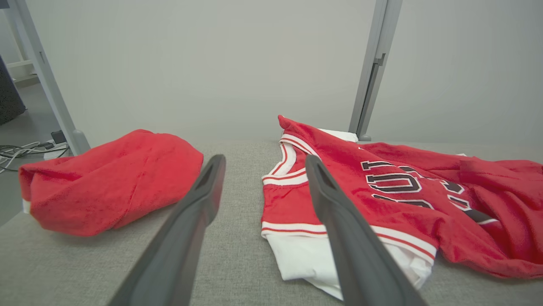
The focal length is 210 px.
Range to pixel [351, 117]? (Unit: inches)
26.6

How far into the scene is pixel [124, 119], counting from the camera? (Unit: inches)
27.0

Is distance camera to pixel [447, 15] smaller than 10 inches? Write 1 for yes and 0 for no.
0

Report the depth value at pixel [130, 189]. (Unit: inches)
8.2

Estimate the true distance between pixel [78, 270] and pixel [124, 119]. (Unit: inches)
24.8

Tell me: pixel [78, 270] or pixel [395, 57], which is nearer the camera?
pixel [78, 270]

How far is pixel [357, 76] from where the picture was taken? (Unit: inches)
24.1

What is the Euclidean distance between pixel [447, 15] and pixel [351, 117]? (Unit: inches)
14.1

